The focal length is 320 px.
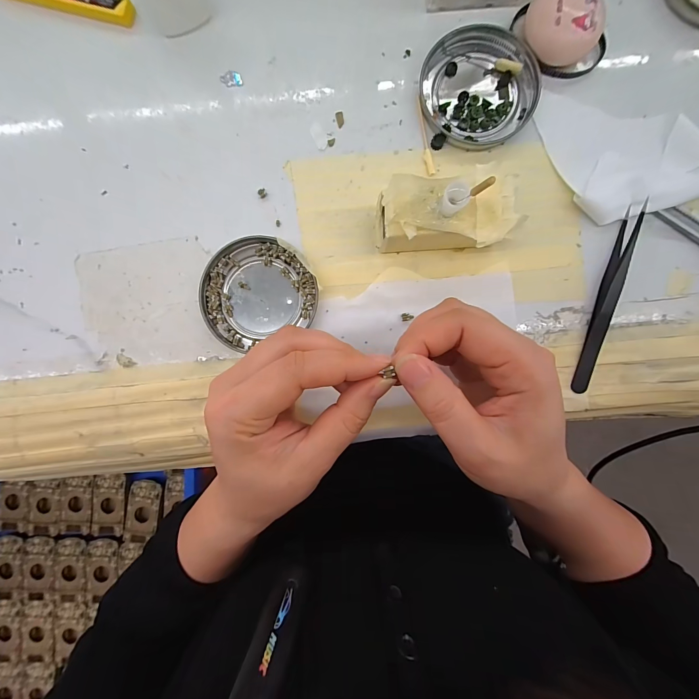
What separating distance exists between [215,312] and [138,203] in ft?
0.326

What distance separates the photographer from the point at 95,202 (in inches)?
8.97

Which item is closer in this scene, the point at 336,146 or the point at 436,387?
the point at 436,387

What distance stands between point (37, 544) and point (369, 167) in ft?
2.411

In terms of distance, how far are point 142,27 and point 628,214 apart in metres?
0.368

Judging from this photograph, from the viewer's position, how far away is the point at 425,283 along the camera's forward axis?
223mm

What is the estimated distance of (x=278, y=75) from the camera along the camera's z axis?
226mm

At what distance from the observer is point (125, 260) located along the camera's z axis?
228 millimetres

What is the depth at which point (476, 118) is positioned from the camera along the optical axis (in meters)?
0.221

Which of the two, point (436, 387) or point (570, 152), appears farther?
point (570, 152)

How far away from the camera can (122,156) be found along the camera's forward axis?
9.01 inches

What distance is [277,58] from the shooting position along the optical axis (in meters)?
0.226

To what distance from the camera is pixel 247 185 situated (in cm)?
22.6

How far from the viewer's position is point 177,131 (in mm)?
228

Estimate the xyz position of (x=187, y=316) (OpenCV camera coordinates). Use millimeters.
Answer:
(-116, -24, 228)

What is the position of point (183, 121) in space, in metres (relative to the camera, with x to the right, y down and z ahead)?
(-0.119, -0.164, 0.228)

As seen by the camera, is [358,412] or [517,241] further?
[517,241]

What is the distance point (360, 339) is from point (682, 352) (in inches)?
8.61

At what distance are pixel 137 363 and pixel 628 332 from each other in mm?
347

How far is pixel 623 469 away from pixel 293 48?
5.440 feet

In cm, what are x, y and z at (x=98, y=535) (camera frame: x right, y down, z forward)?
(-40.0, 29.7, 50.5)
